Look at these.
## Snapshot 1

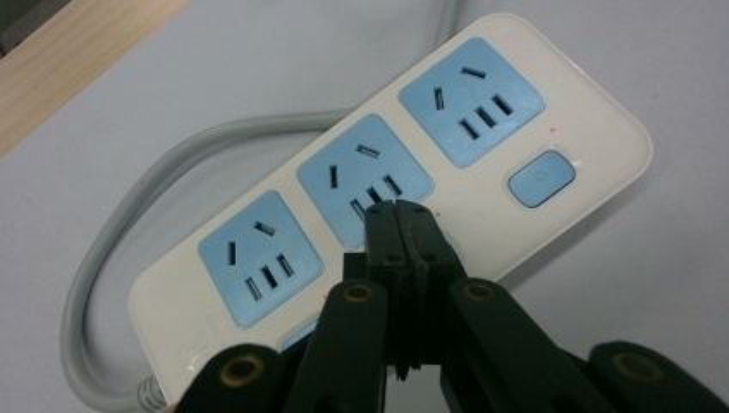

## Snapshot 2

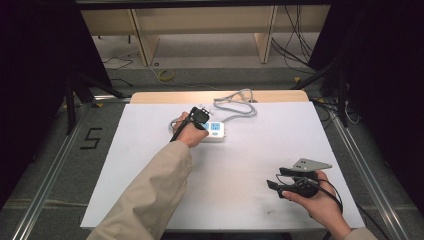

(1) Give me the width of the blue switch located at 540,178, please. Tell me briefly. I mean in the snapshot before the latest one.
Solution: Around 1.1 cm, I'd say.
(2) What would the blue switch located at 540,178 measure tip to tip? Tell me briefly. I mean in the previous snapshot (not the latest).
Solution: Probably 1.8 cm.
